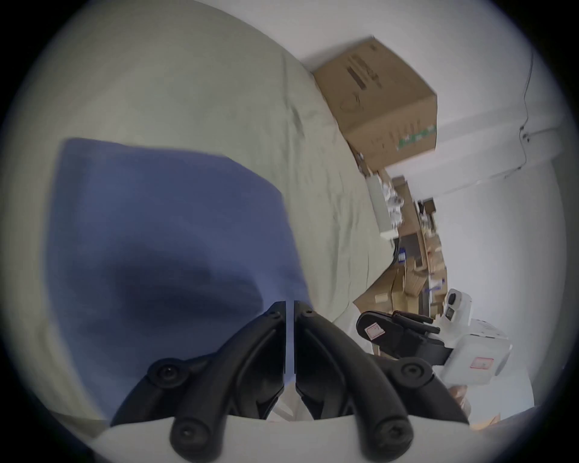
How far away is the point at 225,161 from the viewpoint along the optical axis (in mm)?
170

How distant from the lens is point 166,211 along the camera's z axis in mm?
112

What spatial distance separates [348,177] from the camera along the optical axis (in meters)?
0.50

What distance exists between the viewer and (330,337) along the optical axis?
2.64 inches

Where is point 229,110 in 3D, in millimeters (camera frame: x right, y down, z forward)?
(-83, -170, 190)

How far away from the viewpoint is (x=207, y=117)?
0.16 metres

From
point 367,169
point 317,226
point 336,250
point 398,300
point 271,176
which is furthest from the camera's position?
point 398,300

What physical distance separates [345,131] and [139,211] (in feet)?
2.63

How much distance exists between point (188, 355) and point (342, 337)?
4.51 inches

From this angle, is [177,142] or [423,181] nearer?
[177,142]

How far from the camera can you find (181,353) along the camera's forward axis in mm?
91

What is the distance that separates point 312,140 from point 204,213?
326 millimetres

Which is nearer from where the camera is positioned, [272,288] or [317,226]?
[272,288]

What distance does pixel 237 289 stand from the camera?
144 millimetres

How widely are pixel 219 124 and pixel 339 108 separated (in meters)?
0.76

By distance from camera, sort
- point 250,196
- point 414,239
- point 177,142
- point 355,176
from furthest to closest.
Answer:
1. point 414,239
2. point 355,176
3. point 250,196
4. point 177,142

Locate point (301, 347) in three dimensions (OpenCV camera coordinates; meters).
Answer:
(0.006, 0.063, 0.080)

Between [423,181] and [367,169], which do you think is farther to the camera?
[423,181]

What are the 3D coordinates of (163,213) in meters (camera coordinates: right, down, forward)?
(-0.099, -0.015, 0.111)

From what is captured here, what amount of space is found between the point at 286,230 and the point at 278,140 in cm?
15.8

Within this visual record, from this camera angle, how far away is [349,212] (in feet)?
1.38

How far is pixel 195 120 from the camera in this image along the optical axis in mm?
147

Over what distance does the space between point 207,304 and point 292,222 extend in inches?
6.00
